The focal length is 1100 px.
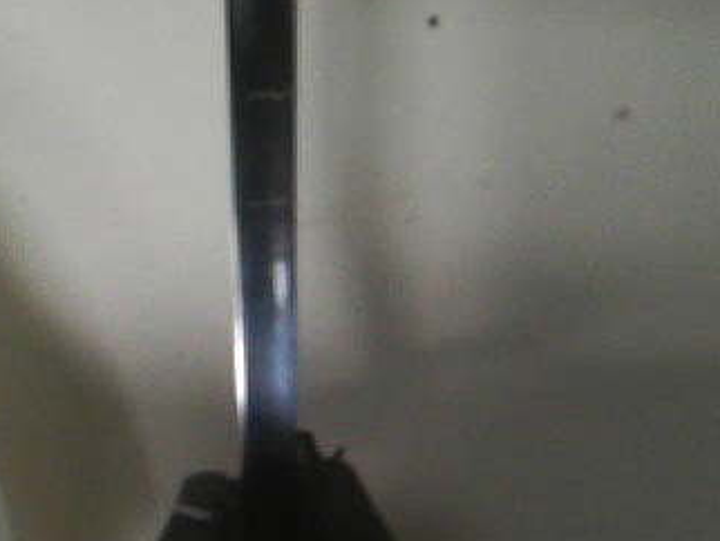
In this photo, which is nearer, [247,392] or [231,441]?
[247,392]

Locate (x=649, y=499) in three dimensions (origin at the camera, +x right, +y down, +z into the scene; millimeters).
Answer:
(34, 27, 135)

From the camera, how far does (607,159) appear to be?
132 mm

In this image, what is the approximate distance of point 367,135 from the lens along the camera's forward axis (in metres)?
0.135

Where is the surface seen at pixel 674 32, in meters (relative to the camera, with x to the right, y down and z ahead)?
(0.035, -0.027, 0.129)

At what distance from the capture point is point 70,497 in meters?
0.143

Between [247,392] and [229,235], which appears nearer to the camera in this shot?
[247,392]

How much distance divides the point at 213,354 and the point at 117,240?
0.75 inches

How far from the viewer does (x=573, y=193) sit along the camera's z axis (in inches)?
5.22

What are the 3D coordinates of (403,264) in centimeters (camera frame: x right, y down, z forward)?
(0.5, -0.1, 13.6)

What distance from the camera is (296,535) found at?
0.101 metres

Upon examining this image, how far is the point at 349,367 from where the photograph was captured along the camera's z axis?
13.8 centimetres

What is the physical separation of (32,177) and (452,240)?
54mm

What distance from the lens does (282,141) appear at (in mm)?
84

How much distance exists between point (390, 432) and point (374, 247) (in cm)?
2.3

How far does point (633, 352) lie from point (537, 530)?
2.5 centimetres

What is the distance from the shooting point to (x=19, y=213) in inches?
5.50

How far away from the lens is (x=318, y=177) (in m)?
0.136

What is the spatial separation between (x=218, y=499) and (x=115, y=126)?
0.181 ft

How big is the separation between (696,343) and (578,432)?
17 millimetres
